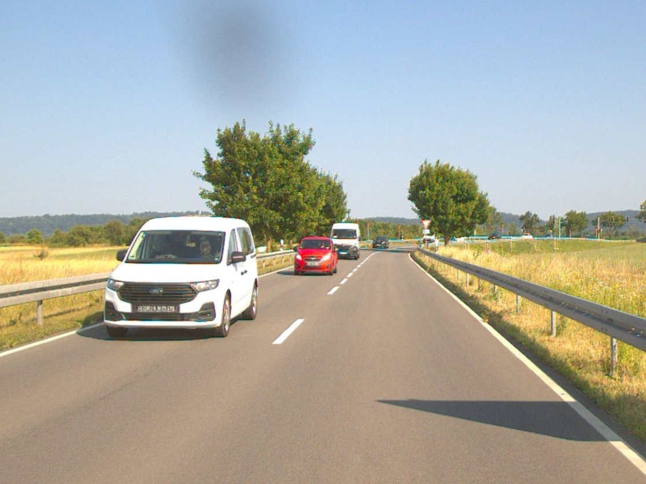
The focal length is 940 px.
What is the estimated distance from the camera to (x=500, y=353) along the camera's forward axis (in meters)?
12.5

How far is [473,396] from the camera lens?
9.18 meters

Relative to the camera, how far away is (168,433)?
7.49 m

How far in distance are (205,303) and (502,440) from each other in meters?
8.33

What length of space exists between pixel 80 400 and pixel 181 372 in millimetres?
1958

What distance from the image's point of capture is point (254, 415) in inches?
322

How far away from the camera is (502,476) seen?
19.7 ft

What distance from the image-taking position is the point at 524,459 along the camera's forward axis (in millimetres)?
6497

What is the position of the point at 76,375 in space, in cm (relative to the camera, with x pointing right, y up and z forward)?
(-272, -141, 1070)

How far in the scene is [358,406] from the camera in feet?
28.2

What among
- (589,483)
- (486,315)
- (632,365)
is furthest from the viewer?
(486,315)

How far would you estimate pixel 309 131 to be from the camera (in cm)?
7060

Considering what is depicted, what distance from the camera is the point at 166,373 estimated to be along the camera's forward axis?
10800 millimetres

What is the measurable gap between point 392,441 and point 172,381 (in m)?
3.81

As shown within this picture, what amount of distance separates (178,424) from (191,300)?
679cm

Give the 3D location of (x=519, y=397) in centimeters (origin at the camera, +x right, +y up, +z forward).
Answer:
(191, -145, 903)

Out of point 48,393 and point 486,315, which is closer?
point 48,393

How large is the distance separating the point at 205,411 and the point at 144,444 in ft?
4.45

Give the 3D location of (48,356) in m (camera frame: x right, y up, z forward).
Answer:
(-3.49, -1.40, 12.35)

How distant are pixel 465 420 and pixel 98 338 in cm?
800

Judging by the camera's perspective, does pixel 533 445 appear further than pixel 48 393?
No

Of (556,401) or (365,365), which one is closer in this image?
(556,401)

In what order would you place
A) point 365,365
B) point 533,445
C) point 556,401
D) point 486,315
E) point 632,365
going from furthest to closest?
point 486,315, point 365,365, point 632,365, point 556,401, point 533,445
